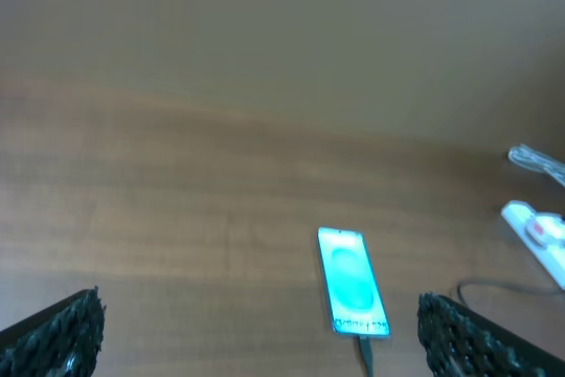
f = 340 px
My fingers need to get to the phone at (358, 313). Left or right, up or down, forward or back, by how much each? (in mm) right by 105, down by 228, forward by 217
